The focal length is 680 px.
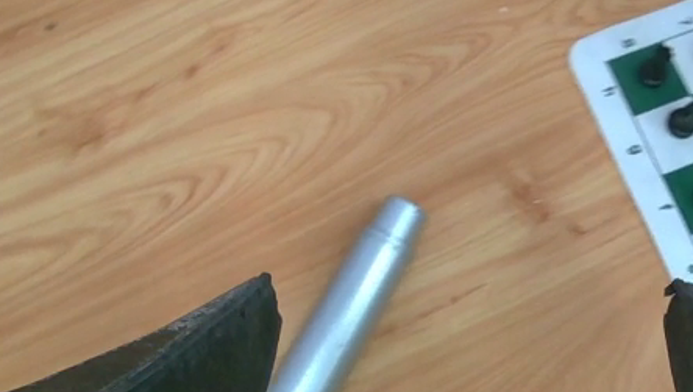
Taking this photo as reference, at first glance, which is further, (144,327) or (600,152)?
(144,327)

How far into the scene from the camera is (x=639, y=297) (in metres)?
0.335

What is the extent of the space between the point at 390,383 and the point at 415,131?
0.139 meters

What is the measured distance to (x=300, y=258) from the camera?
1.241 ft

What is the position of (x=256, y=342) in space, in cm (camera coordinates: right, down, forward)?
(-1.7, 2.9, 13.9)

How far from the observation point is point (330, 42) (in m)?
0.410

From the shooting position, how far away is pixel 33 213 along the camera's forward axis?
0.415m

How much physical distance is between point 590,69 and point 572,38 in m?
0.023

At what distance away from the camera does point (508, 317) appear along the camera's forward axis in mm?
347

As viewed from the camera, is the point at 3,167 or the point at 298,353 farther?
the point at 3,167

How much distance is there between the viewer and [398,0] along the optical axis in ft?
1.342

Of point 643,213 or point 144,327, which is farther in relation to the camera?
point 144,327

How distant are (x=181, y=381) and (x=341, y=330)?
233mm

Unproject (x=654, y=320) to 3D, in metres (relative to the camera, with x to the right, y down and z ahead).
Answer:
(0.161, 0.066, 0.330)

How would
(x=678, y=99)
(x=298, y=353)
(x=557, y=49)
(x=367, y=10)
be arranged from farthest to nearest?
1. (x=367, y=10)
2. (x=557, y=49)
3. (x=678, y=99)
4. (x=298, y=353)

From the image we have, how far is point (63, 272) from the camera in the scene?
1.319ft

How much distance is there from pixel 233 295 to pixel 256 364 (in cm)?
1.6

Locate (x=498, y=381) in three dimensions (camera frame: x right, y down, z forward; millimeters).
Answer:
(78, 96, 339)

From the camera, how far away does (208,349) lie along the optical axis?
11.5cm

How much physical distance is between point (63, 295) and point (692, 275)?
0.340 meters

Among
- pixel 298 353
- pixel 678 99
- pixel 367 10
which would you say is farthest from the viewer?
pixel 367 10

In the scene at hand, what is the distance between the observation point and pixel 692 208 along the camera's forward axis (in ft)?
1.117

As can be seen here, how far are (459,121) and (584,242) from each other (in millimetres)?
98
